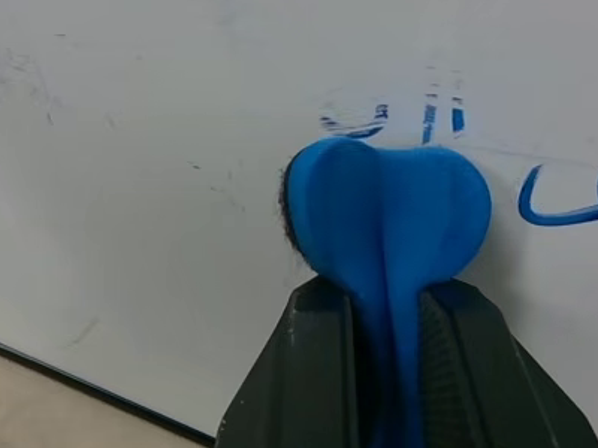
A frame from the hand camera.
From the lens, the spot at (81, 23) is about 110 millimeters away.
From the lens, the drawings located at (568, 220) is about 95 millimeters away.
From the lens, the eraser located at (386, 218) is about 92 millimeters away.
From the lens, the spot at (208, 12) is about 100 millimeters away.
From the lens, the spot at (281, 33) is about 98 millimeters away.
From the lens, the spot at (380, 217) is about 92 millimeters away.
